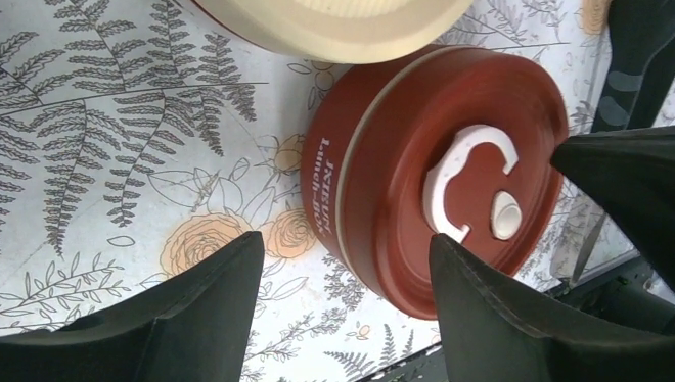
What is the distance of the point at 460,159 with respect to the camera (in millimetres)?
161

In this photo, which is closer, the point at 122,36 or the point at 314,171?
the point at 122,36

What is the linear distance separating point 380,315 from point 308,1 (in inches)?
7.92

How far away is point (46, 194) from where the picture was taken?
5.95 inches

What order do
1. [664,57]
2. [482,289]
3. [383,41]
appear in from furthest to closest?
[664,57]
[383,41]
[482,289]

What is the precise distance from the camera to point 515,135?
177 mm

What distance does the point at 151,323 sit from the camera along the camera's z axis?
7.5 centimetres

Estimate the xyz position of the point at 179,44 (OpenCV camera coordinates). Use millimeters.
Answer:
(-56, -52, 157)

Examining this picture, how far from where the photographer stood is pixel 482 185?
173 millimetres

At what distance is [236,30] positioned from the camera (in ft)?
0.370

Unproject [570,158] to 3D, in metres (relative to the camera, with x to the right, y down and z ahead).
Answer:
(0.094, -0.013, 0.173)

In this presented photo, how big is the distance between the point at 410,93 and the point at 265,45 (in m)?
0.058

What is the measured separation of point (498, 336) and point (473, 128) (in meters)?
0.097

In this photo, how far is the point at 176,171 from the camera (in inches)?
6.76

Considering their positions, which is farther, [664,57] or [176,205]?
[664,57]

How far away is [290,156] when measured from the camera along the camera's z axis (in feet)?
0.645

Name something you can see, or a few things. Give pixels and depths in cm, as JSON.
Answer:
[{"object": "dark red pot", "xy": [439, 181], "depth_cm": 15.7}]

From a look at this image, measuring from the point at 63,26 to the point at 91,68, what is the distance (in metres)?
0.014
